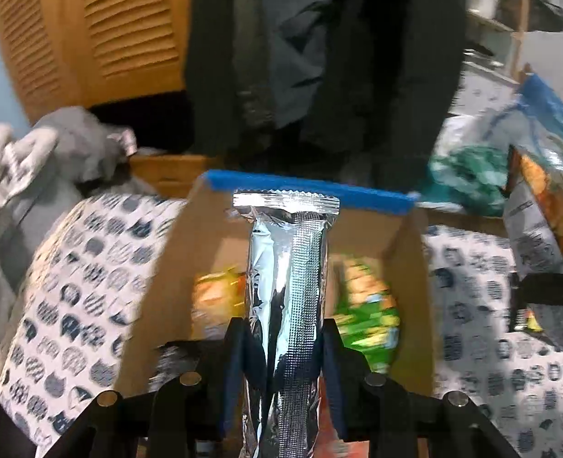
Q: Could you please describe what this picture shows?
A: A black gripper holds a shiny wrapped item over an open cardboard box containing colourful packages, with patterned fabric on both sides and dark clothing behind.
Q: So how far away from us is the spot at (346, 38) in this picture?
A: 42.5 cm
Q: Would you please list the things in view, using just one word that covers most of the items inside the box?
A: Packages
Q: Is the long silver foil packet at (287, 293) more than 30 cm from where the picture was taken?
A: No
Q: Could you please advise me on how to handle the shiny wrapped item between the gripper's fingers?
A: Please hold it gently but steadily, so the wrapper isn't crushed or torn.
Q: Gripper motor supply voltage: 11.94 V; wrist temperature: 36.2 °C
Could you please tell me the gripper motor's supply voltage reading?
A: It is 11.94 V.
